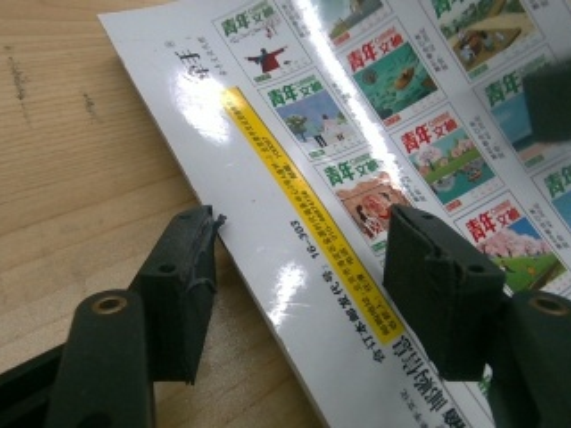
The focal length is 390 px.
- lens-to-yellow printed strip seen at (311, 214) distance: 10.7 cm
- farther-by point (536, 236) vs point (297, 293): 2.6 cm
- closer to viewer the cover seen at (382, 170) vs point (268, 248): point (268, 248)
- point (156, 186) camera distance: 12.7 cm
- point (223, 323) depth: 11.1 cm
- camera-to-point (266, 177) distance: 11.2 cm
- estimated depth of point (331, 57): 15.5 cm
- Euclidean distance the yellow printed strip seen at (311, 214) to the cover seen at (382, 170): 3.7 cm
